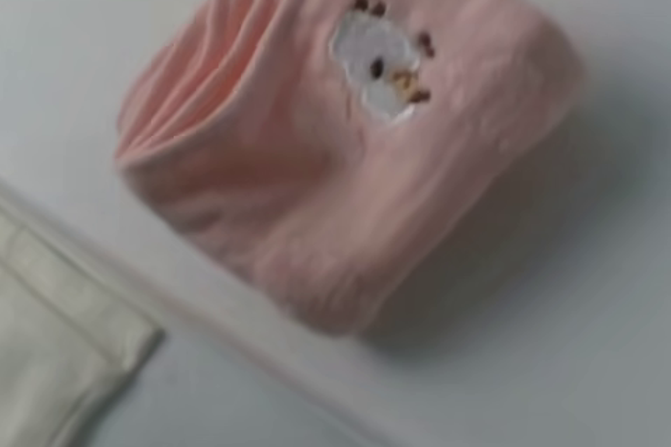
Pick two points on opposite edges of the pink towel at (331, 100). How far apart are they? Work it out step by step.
Physical size ≈ 10.9 cm
Edge pixels: (205, 5), (470, 205)
Size in the image = sqrt((470 - 205)^2 + (205 - 5)^2) = 332 px
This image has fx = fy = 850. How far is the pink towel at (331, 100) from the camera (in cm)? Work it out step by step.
Distance from the camera = focal length * physical size / size in the image = 850 * 10.9 / 332 = 27.9 cm
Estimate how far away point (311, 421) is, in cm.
33.1
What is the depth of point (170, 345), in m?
0.343
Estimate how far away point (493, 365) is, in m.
0.316
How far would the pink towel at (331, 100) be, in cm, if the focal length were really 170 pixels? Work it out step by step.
Distance from the camera = focal length * physical size / size in the image = 170 * 10.9 / 332 = 5.6 cm
